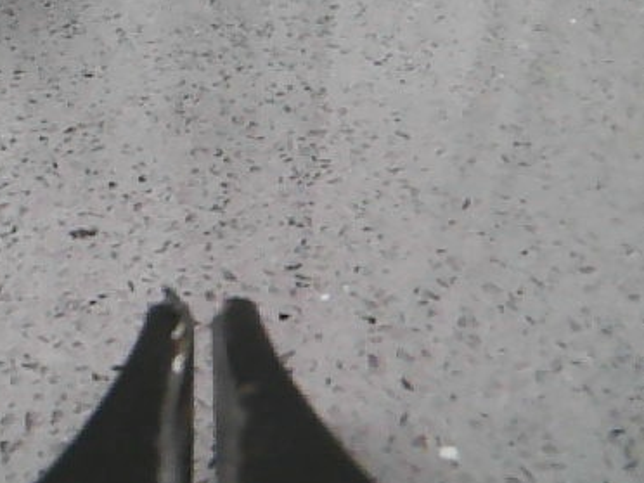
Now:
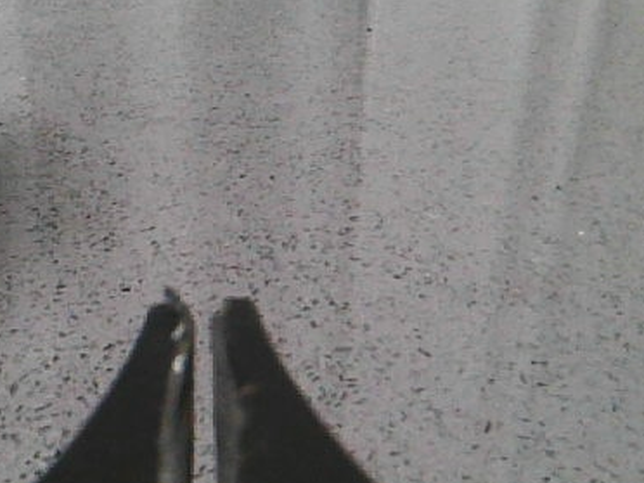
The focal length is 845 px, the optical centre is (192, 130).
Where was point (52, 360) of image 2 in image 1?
[9, 143]
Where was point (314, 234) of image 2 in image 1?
[291, 22]
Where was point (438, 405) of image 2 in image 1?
[415, 184]
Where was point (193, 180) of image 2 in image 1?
out of view
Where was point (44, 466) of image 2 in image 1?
[0, 242]
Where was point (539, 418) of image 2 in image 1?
[519, 195]
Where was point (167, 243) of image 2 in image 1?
[133, 30]
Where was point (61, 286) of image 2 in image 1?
[19, 71]
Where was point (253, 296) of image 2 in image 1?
[224, 82]
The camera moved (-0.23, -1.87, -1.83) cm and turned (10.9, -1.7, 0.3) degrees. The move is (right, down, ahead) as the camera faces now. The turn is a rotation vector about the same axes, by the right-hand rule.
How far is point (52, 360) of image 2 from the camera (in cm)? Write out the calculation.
Same point in image 1: (9, 143)
Lens distortion: small
Corrected for the turn = (9, 143) rotated by (-10.9, 1.7, -0.3) degrees = (32, 307)
Parallax in y = 307 - 360 = -53 px
Pixels from centre = 307 - 130 = 177 px
Depth = (focal length * move down - pixels from centre * move ahead) / parallax = (845 * (-1.87) - 177 * (-1.83)) / (-53) = (-1580.15 - (-323.91)) / (-53) = -1256.24 / (-53) = 23.7 cm
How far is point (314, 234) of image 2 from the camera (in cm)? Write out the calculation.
Same point in image 1: (291, 22)
Lens distortion: small
Corrected for the turn = (291, 22) rotated by (-10.9, 1.7, -0.3) degrees = (316, 183)
Parallax in y = 183 - 234 = -51 px
Pixels from centre = 183 - 130 = 53 px
Depth = (focal length * move down - pixels from centre * move ahead) / parallax = (845 * (-1.87) - 53 * (-1.83)) / (-51) = (-1580.15 - (-96.99)) / (-51) = -1483.16 / (-51) = 29.1 cm
